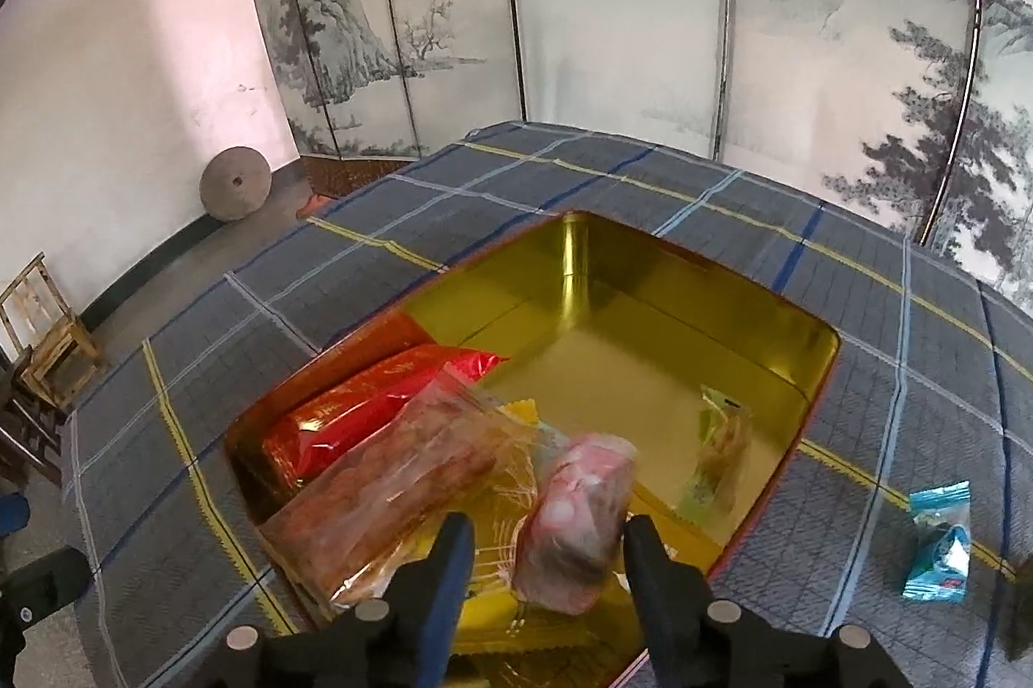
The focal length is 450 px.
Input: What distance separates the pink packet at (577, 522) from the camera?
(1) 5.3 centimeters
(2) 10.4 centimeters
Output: (2)
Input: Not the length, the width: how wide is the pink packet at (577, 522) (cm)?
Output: 2.2 centimeters
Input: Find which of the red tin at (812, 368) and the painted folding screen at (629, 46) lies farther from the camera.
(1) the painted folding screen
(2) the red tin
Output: (1)
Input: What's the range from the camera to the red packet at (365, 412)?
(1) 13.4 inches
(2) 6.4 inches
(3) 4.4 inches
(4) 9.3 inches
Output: (2)
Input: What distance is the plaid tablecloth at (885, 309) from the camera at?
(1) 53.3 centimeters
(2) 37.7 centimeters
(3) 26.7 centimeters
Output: (3)
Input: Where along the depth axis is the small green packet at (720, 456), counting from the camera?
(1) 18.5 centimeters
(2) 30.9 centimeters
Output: (1)
